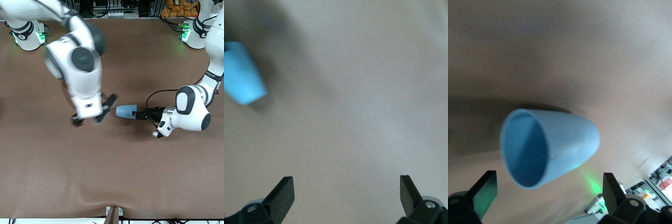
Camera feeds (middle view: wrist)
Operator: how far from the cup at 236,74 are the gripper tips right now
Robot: 12.1 inches
